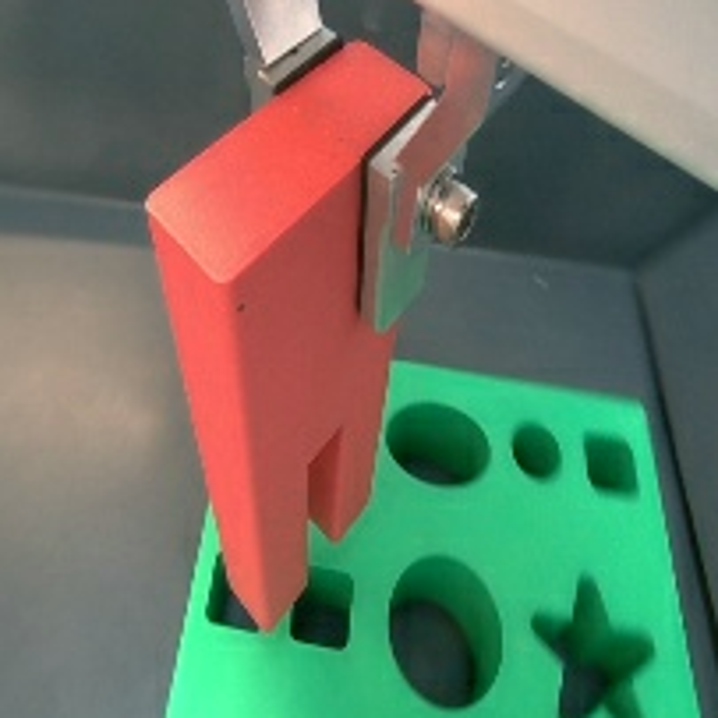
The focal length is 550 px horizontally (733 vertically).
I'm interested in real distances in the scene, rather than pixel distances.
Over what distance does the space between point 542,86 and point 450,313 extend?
125 millimetres

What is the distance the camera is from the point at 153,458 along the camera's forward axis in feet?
1.083

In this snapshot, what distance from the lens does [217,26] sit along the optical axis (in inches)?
13.88

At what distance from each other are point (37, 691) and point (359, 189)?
10.59 inches

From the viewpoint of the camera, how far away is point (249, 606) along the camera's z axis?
0.687 ft

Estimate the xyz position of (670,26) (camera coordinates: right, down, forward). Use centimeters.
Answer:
(3.5, -2.8, 6.4)

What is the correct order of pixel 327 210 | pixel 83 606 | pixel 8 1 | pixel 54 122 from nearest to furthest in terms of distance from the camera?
pixel 327 210, pixel 83 606, pixel 8 1, pixel 54 122

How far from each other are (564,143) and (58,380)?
1.179 ft

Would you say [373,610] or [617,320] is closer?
[373,610]

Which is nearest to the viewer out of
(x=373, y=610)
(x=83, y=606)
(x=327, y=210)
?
(x=327, y=210)

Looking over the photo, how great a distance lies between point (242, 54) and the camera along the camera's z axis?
0.363 m

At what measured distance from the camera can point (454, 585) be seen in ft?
0.929

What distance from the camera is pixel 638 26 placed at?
6.6cm

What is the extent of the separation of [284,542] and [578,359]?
0.281 m

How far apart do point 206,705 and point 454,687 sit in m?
0.130

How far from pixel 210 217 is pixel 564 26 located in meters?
0.067

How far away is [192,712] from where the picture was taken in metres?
0.228

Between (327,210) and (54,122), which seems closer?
(327,210)

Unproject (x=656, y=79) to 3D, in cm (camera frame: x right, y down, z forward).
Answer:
(3.4, -2.4, 6.7)

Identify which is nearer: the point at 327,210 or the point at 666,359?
the point at 327,210

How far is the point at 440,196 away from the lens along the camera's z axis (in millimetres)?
116

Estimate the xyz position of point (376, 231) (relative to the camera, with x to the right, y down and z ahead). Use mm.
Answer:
(4, -21, 122)

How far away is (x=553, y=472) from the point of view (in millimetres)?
307
